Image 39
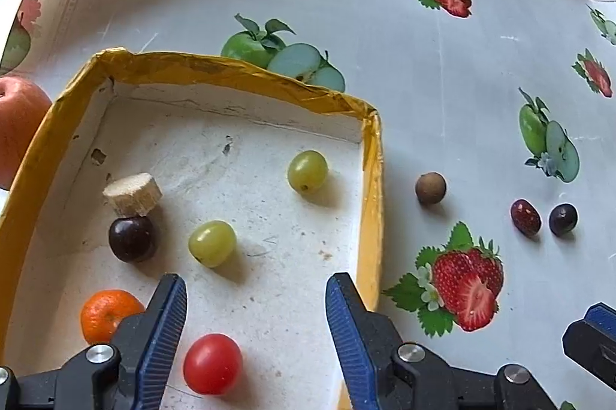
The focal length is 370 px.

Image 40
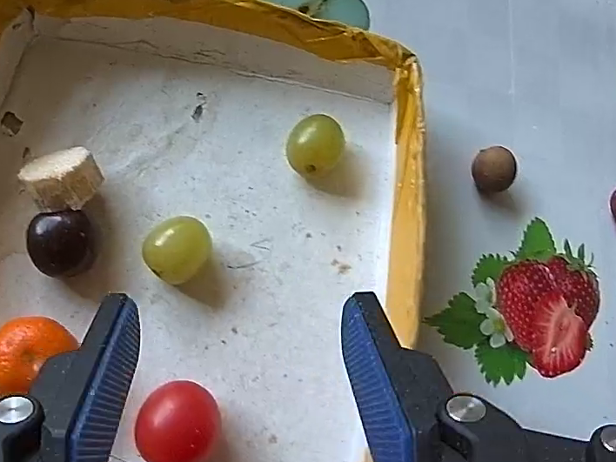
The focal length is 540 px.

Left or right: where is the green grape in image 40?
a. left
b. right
a

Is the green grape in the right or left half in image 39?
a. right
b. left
b

